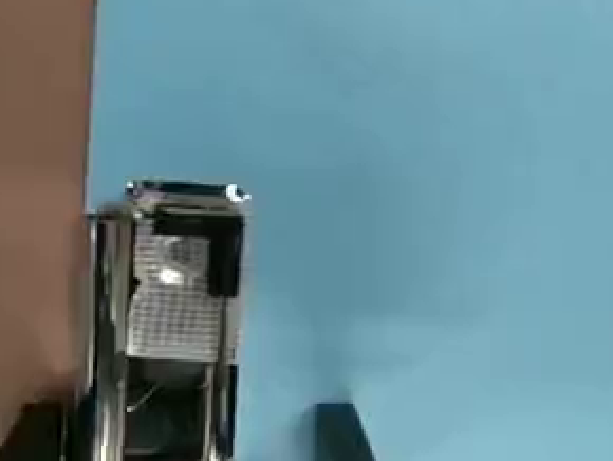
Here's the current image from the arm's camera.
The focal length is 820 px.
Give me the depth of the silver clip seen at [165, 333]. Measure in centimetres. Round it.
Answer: 14 centimetres.
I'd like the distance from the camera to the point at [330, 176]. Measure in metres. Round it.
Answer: 0.15 metres.
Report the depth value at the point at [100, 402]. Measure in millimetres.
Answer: 144 millimetres.
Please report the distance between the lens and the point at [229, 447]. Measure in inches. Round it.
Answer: 6 inches.
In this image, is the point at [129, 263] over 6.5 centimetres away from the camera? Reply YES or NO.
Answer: YES.
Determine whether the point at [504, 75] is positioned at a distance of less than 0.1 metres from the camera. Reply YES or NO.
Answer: NO.
